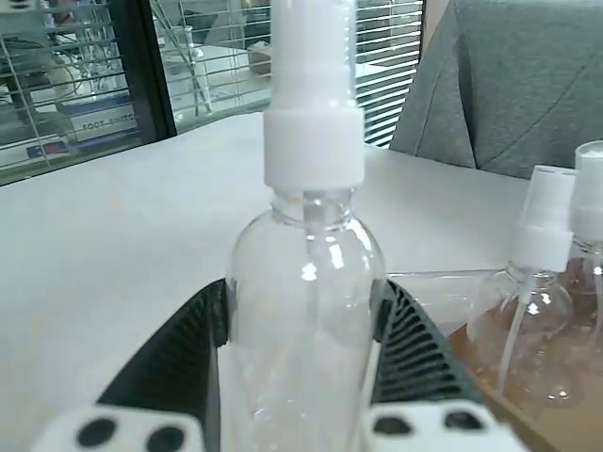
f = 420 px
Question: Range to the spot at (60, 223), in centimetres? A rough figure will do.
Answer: ~46 centimetres

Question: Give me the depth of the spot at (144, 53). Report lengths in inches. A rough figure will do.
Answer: ~28 inches

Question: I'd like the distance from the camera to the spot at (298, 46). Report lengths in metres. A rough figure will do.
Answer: ~0.09 metres

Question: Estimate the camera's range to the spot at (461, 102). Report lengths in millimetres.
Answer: ~487 millimetres

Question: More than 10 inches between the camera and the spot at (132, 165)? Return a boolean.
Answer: True

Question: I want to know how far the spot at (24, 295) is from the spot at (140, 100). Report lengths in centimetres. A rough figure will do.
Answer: ~51 centimetres

